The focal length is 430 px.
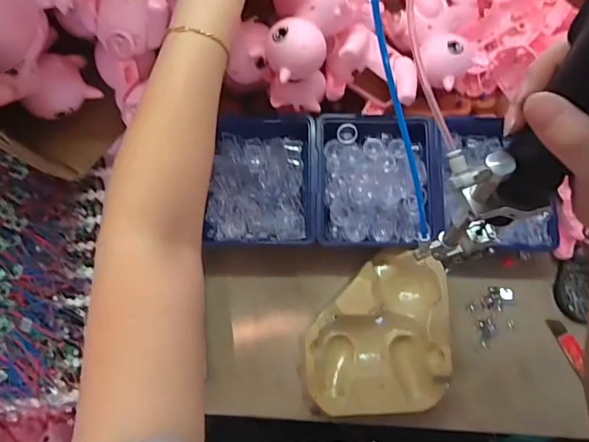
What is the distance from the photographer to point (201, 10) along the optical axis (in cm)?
35.6

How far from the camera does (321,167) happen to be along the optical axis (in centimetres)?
52.1

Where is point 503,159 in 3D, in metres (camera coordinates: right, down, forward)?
(0.119, -0.035, 0.242)

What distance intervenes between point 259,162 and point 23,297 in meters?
0.311

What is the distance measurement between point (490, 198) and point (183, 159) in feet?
0.710

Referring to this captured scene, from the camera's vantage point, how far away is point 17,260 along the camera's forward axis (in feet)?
1.594

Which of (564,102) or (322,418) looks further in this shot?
(322,418)

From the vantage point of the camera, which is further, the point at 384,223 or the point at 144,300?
the point at 384,223

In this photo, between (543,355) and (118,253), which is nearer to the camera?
(118,253)

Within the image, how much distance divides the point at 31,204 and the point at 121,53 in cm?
22.1

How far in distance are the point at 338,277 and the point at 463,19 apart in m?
0.379

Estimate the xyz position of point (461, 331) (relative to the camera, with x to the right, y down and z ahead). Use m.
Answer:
(0.208, 0.137, 0.528)

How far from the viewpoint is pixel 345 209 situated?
0.516 m

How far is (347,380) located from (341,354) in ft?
0.096

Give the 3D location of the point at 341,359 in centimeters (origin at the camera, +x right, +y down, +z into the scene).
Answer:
(5.4, 16.1, 49.3)

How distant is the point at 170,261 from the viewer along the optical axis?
0.281 meters

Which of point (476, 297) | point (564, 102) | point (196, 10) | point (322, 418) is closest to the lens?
point (564, 102)

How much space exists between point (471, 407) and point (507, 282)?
0.159 m

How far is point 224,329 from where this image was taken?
1.704 feet

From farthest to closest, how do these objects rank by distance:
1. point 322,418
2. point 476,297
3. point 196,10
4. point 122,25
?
point 476,297 > point 322,418 > point 122,25 > point 196,10

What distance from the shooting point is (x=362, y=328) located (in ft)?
1.697

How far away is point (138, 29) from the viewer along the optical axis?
420 mm

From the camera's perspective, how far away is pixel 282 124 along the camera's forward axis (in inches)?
22.20
